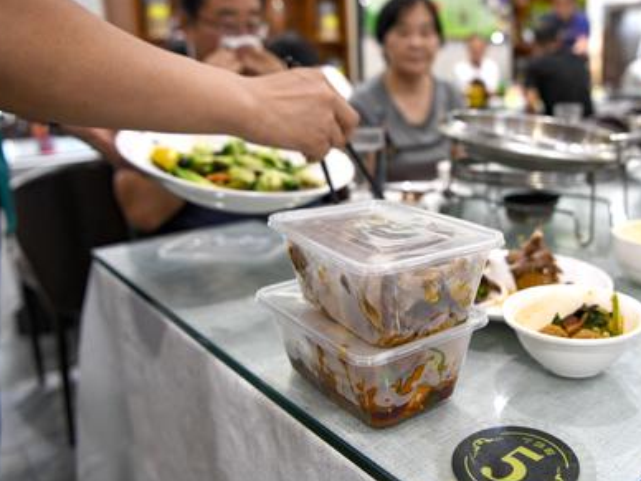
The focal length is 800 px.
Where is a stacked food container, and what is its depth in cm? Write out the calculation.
Pixel: (380, 303)
Edge pixels: (369, 202), (392, 423)
Span in pixels = sqrt((392 - 369)^2 + (423 - 202)^2) = 222 px
Real span: about 16.9 cm
Depth = focal length * real span / span in pixels = 800 * 16.9 / 222 = 60.9 cm
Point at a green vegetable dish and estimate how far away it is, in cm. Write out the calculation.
Pixel: (235, 167)
Edge pixels: (149, 157), (324, 182)
Span in pixels = sqrt((324 - 149)^2 + (182 - 157)^2) = 177 px
Real span: about 21.0 cm
Depth = focal length * real span / span in pixels = 800 * 21.0 / 177 = 94.9 cm
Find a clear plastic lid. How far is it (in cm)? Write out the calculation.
Pixel: (384, 235)
Edge pixels: (270, 225), (503, 242)
Span in pixels = sqrt((503 - 270)^2 + (242 - 225)^2) = 234 px
Real span: about 18.0 cm
Depth = focal length * real span / span in pixels = 800 * 18.0 / 234 = 61.5 cm
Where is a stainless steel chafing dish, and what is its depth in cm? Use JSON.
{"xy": [537, 141], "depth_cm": 108.3}
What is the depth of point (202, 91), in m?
0.640
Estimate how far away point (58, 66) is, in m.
0.584
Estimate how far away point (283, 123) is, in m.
0.684
